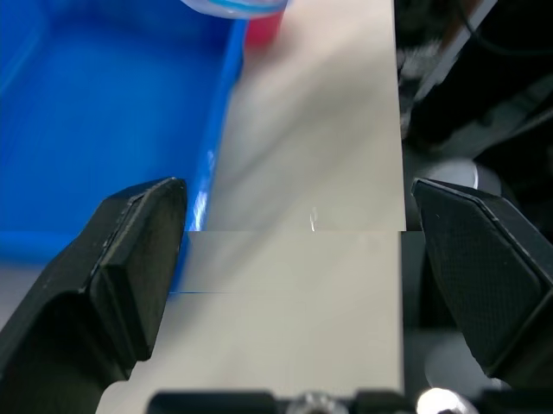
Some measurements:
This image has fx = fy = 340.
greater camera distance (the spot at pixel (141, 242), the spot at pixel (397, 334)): the spot at pixel (397, 334)
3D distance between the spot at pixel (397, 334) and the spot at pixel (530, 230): 0.205 m
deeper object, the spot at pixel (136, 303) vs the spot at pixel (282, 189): the spot at pixel (282, 189)
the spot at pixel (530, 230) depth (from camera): 0.065 m
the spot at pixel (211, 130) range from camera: 0.226 m
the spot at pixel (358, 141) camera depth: 0.323 m
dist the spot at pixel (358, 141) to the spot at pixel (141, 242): 0.287 m
